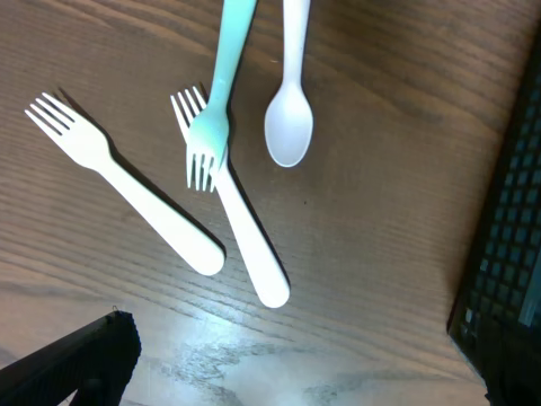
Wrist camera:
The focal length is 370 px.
Question: depth from camera for the surface at (171, 267)
Use m.
Answer: 0.264

Question: In this picture, how far from the camera is the surface at (44, 21) in m?
Answer: 0.261

Question: How far apart, point to point, are the surface at (302, 84) and the surface at (44, 21) in m?
Answer: 0.180

